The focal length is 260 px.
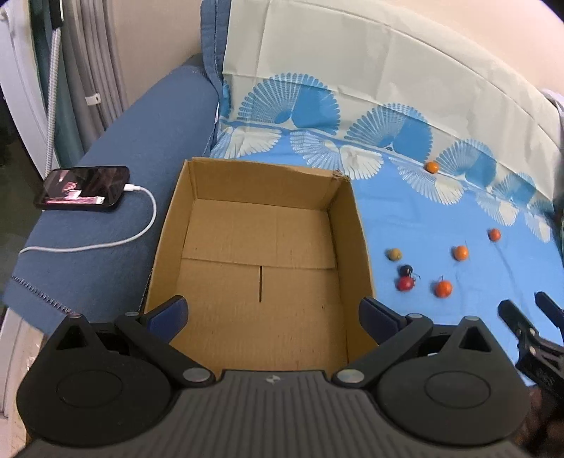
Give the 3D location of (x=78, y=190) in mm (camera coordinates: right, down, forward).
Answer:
(-278, -63, 290)

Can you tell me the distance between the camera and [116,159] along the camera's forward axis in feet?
1.152

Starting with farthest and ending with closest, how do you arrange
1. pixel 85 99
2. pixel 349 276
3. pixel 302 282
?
pixel 85 99 → pixel 302 282 → pixel 349 276

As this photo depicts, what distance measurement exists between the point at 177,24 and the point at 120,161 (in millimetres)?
611

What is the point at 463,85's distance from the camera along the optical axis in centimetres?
48.5

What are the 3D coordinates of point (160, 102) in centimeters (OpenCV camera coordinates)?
(-24.0, -27.8, 46.2)

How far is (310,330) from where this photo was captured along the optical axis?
38.0cm

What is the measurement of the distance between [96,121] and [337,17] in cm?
74.9

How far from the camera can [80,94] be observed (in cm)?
52.2

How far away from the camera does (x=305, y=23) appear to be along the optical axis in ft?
1.513

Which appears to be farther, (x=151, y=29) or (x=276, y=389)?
(x=151, y=29)

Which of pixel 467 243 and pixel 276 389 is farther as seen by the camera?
pixel 467 243

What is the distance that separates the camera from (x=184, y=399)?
1.93 inches

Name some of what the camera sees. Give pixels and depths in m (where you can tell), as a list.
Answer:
- white charging cable [118, 242]
- blue patterned cloth [423, 218]: 0.569 m
- backrest [352, 53]: 0.499 m
- empty cardboard box [347, 226]: 0.416 m
- phone [83, 189]: 0.293 m

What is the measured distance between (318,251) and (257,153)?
0.311 m

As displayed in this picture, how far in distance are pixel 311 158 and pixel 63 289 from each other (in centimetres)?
58.8

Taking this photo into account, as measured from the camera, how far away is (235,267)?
1.394ft

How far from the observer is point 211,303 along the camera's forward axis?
1.261 ft
